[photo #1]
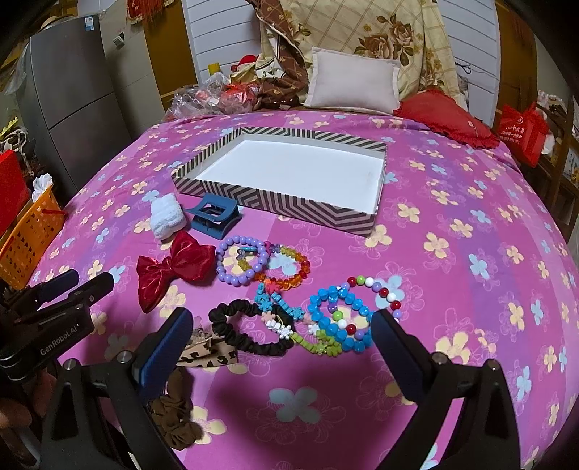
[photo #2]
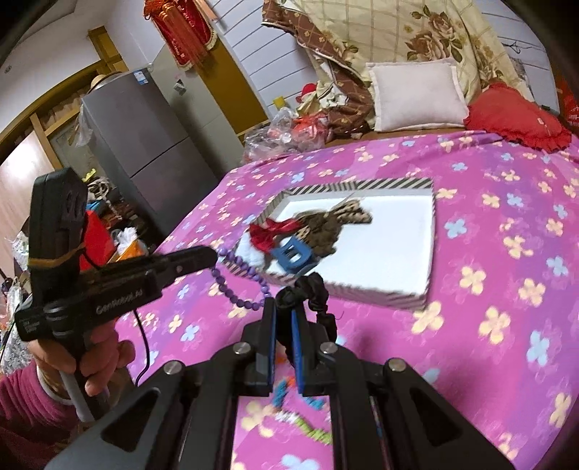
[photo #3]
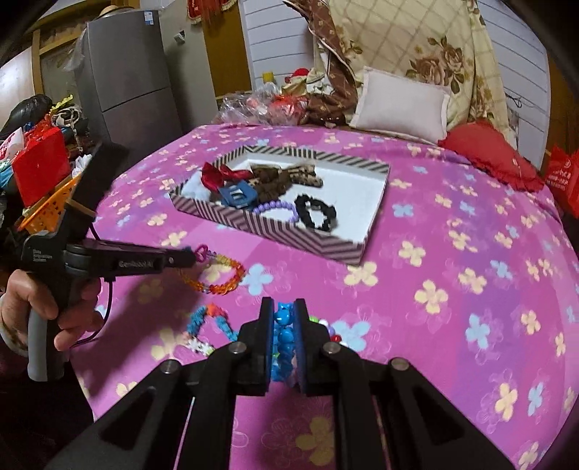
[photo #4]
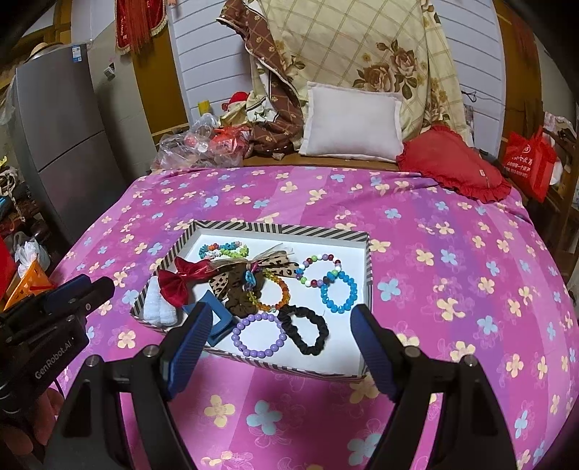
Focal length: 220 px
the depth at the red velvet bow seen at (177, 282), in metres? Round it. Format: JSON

{"result_m": 0.31}

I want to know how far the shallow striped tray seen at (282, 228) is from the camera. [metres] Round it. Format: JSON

{"result_m": 0.38}

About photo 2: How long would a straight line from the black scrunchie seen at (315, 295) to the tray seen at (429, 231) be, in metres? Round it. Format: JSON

{"result_m": 0.24}

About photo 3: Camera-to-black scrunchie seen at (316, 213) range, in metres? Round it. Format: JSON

{"result_m": 0.31}

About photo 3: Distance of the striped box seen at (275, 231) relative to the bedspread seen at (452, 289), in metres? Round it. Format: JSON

{"result_m": 0.22}

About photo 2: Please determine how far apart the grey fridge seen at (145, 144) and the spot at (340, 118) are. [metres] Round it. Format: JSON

{"result_m": 1.17}

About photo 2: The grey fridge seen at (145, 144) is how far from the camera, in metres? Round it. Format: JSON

{"result_m": 1.12}

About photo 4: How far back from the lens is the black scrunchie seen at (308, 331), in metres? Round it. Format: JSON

{"result_m": 0.27}

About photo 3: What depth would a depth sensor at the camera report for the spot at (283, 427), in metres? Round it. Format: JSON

{"result_m": 0.13}

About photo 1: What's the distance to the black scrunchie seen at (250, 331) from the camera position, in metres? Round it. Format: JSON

{"result_m": 0.19}

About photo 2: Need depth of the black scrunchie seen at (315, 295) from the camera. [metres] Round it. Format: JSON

{"result_m": 0.14}

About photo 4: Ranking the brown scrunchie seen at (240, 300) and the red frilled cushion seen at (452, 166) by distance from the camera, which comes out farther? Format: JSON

{"result": "red frilled cushion"}

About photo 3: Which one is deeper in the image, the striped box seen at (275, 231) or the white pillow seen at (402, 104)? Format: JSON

{"result": "white pillow"}

